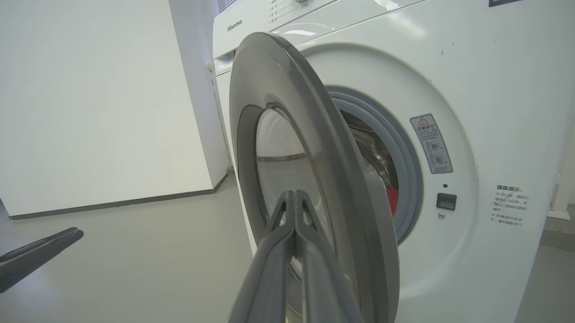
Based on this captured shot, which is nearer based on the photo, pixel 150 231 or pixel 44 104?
pixel 150 231

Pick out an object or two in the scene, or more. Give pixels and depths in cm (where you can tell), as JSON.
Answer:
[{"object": "door", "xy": [287, 89]}, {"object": "white wall", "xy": [89, 89], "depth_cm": 143.5}]

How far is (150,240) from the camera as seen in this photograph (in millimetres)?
1134

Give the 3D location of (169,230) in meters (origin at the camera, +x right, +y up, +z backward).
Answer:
(-0.658, -0.390, -1.213)

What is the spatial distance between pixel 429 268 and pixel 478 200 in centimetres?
13.3

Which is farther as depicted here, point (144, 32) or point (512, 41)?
point (144, 32)

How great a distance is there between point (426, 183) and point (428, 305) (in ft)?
0.620

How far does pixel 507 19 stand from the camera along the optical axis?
0.187 meters

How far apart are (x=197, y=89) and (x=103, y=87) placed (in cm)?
61.7

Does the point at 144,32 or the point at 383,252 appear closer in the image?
the point at 383,252

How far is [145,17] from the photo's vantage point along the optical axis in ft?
4.331

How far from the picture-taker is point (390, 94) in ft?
0.941

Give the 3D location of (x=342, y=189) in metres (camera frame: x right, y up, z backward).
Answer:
(0.035, -0.018, -0.138)

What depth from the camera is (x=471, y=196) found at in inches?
9.93

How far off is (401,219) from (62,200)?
2.423 metres

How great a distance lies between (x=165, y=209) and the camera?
151.6cm

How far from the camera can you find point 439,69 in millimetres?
233

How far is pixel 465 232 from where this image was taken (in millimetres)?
268
